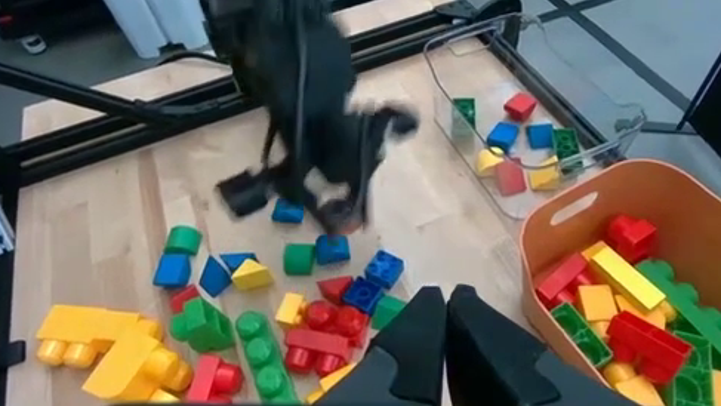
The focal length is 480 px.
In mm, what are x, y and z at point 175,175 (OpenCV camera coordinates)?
(-252, -37, 679)

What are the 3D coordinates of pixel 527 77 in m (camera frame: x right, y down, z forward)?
(0.249, -0.185, 0.696)

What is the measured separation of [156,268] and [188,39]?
1991 mm

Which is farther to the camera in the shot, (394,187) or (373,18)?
(373,18)

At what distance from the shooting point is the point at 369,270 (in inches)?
20.24

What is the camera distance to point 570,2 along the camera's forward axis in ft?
7.329

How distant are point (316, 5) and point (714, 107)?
175.1 centimetres

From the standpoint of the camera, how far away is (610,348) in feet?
1.378

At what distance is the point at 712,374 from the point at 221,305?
1.607ft

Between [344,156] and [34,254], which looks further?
[34,254]

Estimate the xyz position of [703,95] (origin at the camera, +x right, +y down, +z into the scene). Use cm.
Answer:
(118.9, -37.3, 156.3)

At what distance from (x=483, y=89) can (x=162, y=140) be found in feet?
1.576

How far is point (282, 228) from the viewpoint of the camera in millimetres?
598

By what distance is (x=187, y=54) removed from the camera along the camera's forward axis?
84.7 cm

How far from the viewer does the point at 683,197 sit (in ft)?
1.416

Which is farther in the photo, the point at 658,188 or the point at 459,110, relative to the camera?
the point at 459,110

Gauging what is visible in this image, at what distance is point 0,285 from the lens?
0.597m

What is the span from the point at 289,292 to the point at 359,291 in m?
0.072

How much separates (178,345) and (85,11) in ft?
8.106

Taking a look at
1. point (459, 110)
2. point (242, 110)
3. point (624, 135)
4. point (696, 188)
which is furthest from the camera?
point (242, 110)

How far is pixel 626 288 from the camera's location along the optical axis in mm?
442

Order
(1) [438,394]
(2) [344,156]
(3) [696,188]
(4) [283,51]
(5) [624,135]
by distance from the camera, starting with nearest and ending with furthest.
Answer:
(1) [438,394], (4) [283,51], (2) [344,156], (3) [696,188], (5) [624,135]

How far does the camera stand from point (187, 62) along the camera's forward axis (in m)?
0.839
